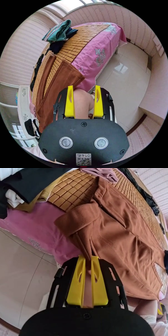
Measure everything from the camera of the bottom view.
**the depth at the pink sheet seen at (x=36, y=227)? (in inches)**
9.2 in

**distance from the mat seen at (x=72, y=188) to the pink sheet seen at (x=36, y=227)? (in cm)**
22.9 cm

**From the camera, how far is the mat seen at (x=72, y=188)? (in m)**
0.280 m

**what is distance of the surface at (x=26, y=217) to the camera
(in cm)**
21.2 cm

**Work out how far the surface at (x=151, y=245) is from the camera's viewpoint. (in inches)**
21.4 in

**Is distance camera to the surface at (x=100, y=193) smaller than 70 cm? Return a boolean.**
true

